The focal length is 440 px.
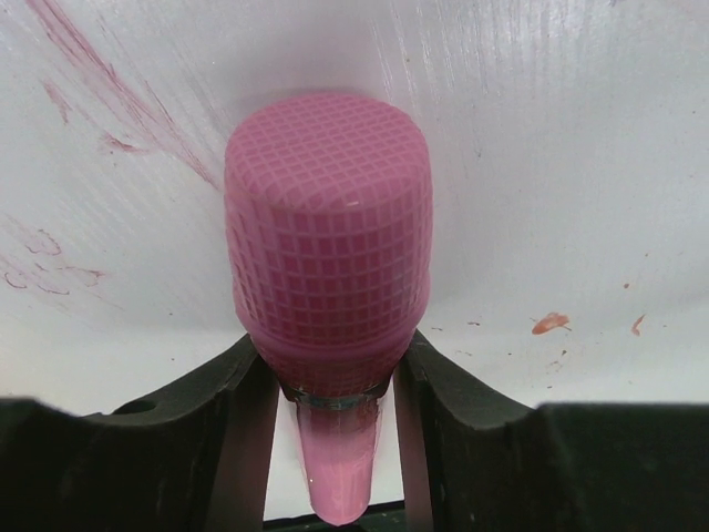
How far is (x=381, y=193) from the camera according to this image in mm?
68

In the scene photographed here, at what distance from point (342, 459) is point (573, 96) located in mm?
126

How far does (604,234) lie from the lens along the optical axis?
0.420ft

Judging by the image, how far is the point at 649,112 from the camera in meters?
0.101

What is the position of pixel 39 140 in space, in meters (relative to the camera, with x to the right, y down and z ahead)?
(-0.073, -0.030, 0.099)

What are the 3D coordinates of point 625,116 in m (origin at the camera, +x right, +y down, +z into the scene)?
(0.064, -0.037, 0.102)

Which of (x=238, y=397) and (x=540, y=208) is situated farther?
(x=540, y=208)

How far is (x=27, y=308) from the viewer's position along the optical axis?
13.9cm

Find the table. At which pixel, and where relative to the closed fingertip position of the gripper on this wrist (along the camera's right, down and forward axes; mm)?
[554, 166], offset (57, -46, -38)

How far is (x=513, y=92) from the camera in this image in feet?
0.317

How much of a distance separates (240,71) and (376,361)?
68mm

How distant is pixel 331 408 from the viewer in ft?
0.371

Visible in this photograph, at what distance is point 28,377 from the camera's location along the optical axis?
166mm

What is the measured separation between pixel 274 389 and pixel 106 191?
0.220 feet

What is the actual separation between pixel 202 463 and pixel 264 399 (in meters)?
0.040

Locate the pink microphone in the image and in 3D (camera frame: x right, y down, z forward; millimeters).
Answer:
(328, 233), at (-5, -6, 68)

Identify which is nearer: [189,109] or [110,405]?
[189,109]

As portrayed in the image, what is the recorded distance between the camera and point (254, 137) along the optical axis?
7.4cm
